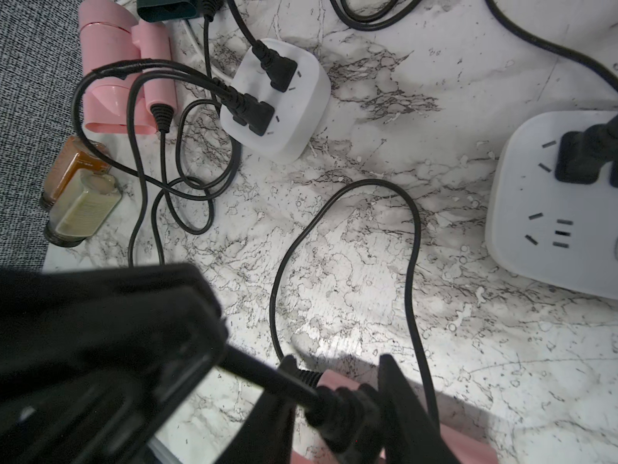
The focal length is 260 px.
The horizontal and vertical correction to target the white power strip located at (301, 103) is 4 cm left and 7 cm up.
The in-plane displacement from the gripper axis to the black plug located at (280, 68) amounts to 5 cm left and 10 cm up.
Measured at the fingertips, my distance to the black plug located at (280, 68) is 23 cm.
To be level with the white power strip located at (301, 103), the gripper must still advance 19 cm.
